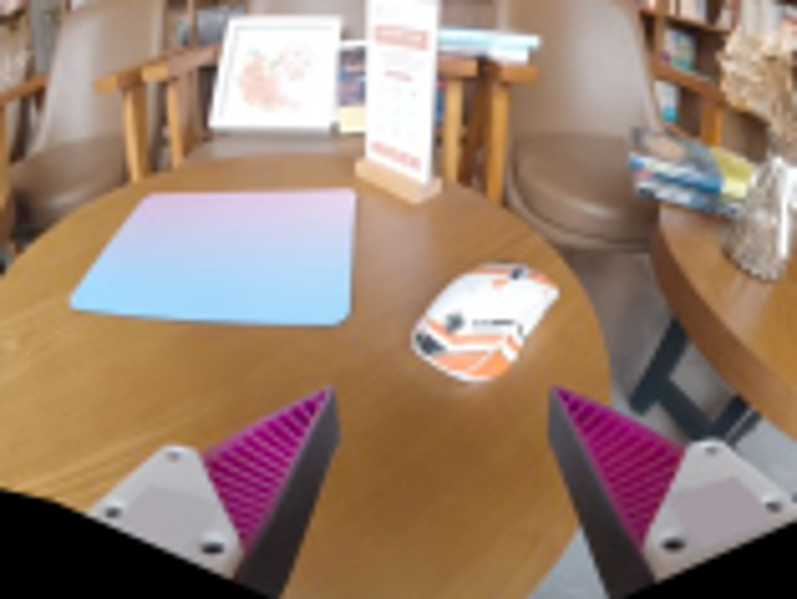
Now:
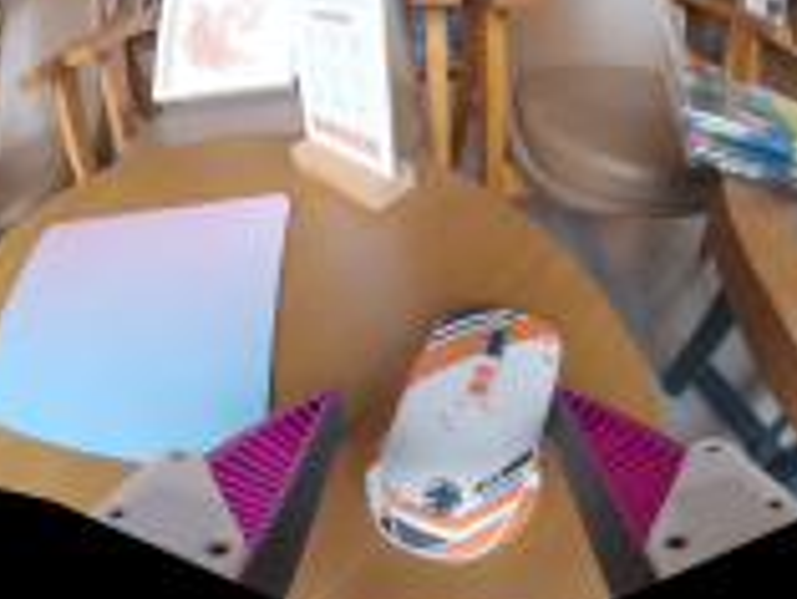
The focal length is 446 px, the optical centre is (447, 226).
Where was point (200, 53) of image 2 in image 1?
[252, 92]
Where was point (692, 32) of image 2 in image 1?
[685, 111]
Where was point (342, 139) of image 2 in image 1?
[392, 158]
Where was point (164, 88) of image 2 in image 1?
[220, 118]
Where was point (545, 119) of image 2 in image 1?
[535, 171]
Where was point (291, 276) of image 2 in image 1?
[360, 234]
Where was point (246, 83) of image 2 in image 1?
[291, 124]
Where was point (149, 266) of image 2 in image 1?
[252, 222]
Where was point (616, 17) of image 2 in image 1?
[602, 93]
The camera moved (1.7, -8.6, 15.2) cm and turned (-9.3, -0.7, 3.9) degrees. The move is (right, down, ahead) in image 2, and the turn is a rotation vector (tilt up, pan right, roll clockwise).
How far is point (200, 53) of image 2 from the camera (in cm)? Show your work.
Same point in image 1: (252, 92)
Lens distortion: too large to triangulate
Estimated depth ~ 71.4 cm
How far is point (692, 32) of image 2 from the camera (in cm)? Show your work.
Same point in image 1: (685, 111)
Lens distortion: too large to triangulate
Estimated depth ~ 231.8 cm
